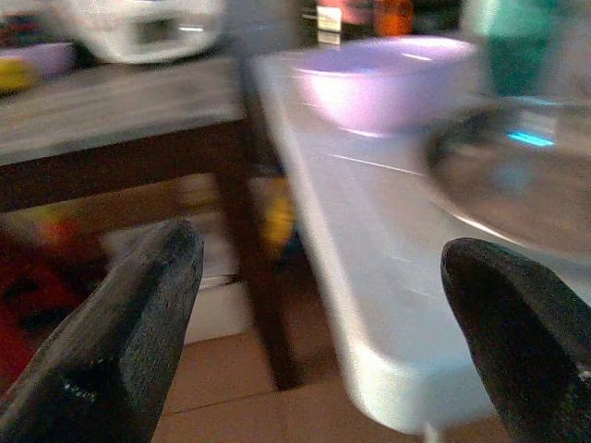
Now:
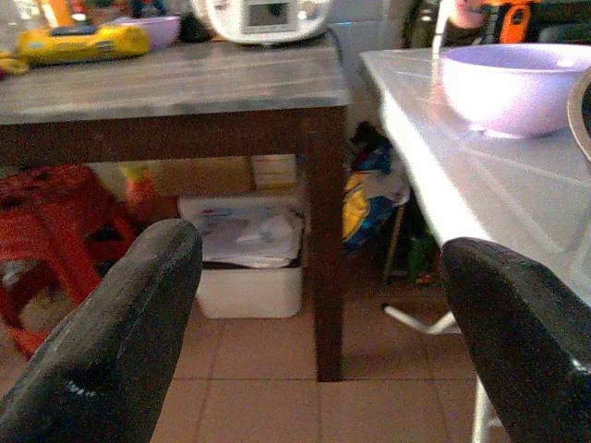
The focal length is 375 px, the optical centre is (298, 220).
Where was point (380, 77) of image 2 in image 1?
[274, 84]
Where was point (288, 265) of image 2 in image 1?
[229, 282]
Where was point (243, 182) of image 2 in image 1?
[167, 205]
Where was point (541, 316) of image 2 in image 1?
on the gripper
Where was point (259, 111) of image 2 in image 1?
[151, 137]
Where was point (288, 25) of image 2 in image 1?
[182, 40]
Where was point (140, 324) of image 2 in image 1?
on the gripper
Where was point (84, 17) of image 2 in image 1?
out of view
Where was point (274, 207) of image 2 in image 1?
[203, 224]
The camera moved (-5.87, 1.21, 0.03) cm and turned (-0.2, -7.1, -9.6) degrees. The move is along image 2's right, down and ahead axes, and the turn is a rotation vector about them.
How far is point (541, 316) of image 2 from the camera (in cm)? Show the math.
In image 1: it moves with the camera, so can't triangulate
Depth ≈ 6.7 cm
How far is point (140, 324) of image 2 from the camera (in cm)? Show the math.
In image 1: it moves with the camera, so can't triangulate
Depth ≈ 6.5 cm
